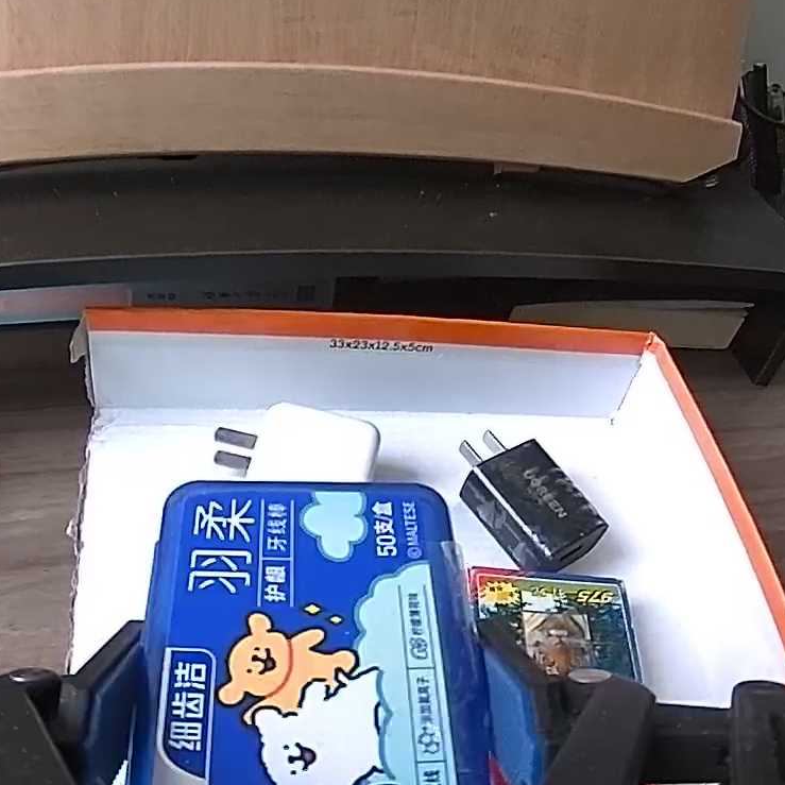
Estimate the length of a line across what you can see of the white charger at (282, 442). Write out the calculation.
True size ≈ 5.5 cm
Edges: (215, 439), (378, 447)
Size in pixels = √((378 - 215)² + (447 - 439)²) = 163 px
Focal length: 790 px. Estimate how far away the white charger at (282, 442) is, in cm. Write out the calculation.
Depth = focal length · true size / size in pixels = 790 · 5.5 / 163 = 26.7 cm
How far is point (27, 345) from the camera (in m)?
0.323
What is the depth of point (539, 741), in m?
0.099
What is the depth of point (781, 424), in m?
0.354
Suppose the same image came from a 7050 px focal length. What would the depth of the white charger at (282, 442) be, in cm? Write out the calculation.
Depth = focal length · true size / size in pixels = 7050 · 5.5 / 163 = 237.9 cm
